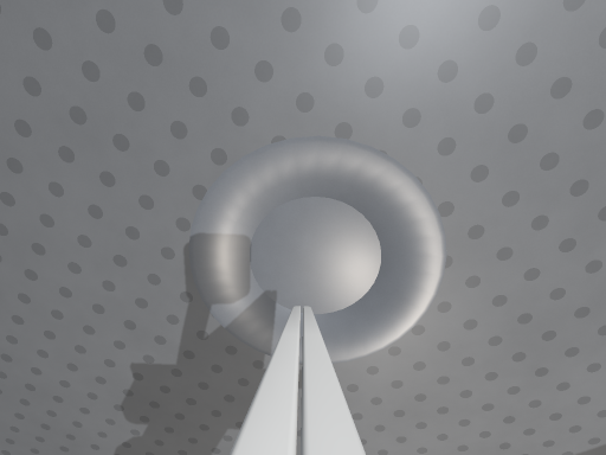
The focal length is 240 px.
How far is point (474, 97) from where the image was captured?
125 mm

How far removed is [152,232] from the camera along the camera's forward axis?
0.161 meters

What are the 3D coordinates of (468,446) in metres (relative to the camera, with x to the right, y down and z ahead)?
(0.151, 0.199, 0.222)

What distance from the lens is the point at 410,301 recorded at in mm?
154

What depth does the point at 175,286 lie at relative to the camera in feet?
0.574

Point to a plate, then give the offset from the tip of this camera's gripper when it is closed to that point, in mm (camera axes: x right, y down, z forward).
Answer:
(318,245), offset (10, -22, 56)

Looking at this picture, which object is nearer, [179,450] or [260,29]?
[260,29]

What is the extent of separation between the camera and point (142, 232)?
6.34 inches

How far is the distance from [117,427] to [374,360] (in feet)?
0.844

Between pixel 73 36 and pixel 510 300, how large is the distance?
11.77 inches

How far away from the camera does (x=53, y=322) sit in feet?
0.633

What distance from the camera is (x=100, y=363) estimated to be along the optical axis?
207 millimetres

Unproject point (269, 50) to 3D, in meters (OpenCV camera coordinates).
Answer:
(-0.017, -0.088, 0.122)

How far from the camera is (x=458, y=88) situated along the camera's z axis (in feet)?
0.405

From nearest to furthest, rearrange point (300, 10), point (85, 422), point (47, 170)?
1. point (300, 10)
2. point (47, 170)
3. point (85, 422)

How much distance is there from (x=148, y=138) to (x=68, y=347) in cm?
19.5

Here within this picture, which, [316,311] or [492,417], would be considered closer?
[316,311]

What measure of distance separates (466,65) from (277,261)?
0.146 meters
